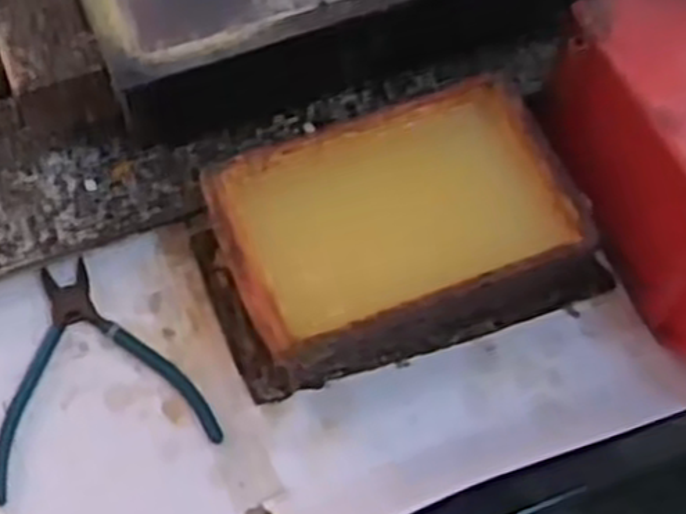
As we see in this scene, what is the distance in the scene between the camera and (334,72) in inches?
26.58

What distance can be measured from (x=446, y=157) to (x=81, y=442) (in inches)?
10.51

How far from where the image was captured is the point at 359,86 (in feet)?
2.32

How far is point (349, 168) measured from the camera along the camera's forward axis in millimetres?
600

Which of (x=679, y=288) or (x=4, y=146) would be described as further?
(x=4, y=146)

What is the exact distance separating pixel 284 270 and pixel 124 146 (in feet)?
0.57

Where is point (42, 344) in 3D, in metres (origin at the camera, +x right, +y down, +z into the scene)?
(-0.179, 0.052, 0.613)

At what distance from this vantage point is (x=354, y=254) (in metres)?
0.57

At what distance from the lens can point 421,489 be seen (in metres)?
0.58

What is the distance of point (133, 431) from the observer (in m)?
0.59

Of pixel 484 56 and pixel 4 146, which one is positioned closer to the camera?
pixel 4 146

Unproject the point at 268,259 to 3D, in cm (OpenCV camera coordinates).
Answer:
(-4.2, 0.2, 57.4)

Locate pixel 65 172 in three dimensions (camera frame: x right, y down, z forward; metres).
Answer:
(-0.181, -0.055, 0.671)

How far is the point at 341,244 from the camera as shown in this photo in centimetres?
57.7

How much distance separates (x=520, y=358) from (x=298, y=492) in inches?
6.11

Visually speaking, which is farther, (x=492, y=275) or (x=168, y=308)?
(x=168, y=308)

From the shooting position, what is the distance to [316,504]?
22.35 inches

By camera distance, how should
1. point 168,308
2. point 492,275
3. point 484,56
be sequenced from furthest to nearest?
point 484,56 → point 168,308 → point 492,275

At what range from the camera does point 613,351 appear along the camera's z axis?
2.022 ft

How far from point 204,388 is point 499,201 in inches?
8.01

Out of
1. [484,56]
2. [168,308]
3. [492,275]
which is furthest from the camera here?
[484,56]

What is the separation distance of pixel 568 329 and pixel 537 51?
8.26 inches

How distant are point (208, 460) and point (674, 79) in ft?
1.11
